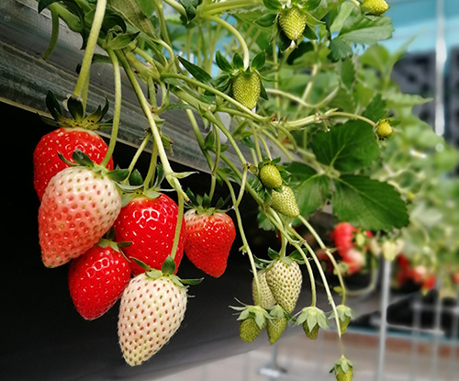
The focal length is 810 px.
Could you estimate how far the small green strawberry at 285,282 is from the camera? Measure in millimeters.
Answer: around 431 mm
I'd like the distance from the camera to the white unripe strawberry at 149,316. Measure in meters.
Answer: around 0.335 m
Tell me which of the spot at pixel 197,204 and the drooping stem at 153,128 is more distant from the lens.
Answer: the spot at pixel 197,204
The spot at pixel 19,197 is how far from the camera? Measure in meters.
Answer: around 0.361 m
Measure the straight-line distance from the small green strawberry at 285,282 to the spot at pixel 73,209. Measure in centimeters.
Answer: around 14.8 cm
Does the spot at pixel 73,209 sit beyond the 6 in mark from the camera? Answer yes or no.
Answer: yes
